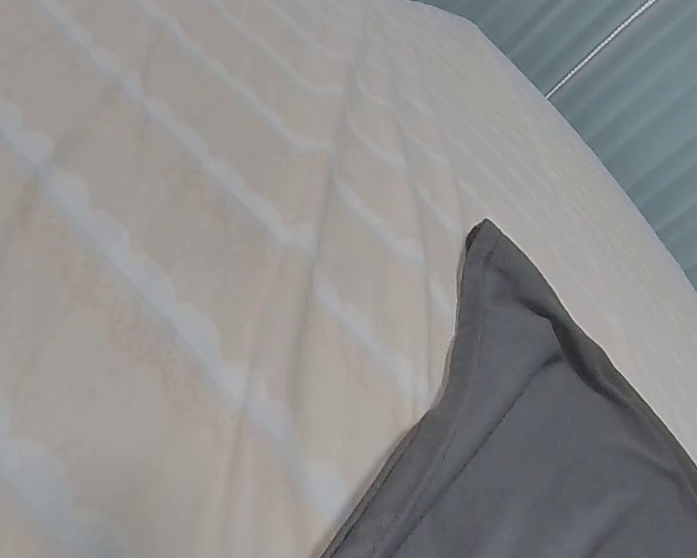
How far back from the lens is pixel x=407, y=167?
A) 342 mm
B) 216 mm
A
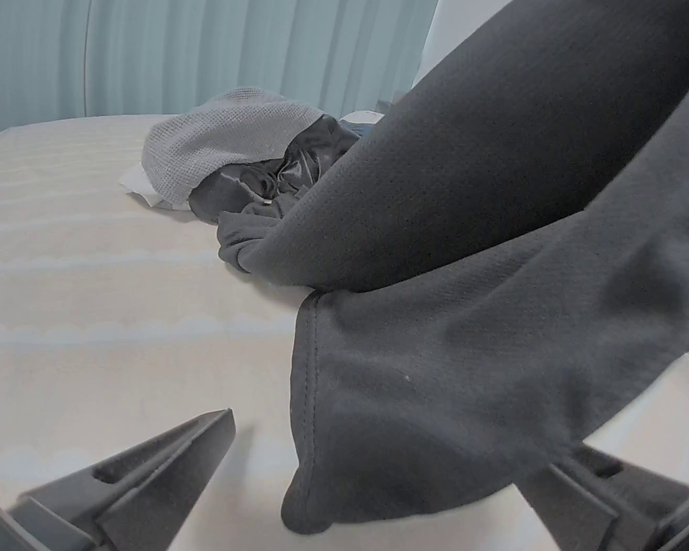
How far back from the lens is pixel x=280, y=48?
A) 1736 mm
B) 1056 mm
B
